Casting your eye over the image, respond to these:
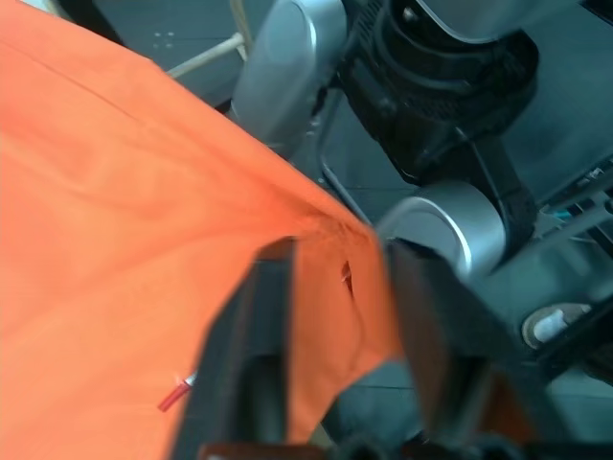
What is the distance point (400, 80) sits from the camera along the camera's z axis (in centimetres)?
24.3

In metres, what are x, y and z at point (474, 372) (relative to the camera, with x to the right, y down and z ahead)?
(0.032, 0.027, 0.070)

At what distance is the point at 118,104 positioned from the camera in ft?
0.462

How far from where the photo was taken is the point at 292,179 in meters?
0.116

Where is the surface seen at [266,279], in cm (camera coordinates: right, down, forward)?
(-0.8, 1.1, 8.0)

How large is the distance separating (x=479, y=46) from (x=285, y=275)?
0.660 ft

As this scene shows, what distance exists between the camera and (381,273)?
0.339 feet

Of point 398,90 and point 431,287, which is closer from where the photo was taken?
point 431,287

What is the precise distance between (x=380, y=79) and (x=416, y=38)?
0.038 meters

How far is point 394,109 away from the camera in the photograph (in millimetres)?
254

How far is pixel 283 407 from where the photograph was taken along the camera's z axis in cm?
7.1

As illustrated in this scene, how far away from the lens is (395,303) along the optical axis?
9.8 cm

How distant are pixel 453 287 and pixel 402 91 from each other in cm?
19.8

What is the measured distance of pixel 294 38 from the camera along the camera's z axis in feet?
0.968

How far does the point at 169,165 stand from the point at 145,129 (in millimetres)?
17

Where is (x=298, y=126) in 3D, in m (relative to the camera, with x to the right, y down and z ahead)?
(-0.007, -0.101, 0.373)

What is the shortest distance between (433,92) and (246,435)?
0.230m

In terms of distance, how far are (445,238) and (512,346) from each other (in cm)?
19.2

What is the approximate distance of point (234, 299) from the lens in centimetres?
7.9
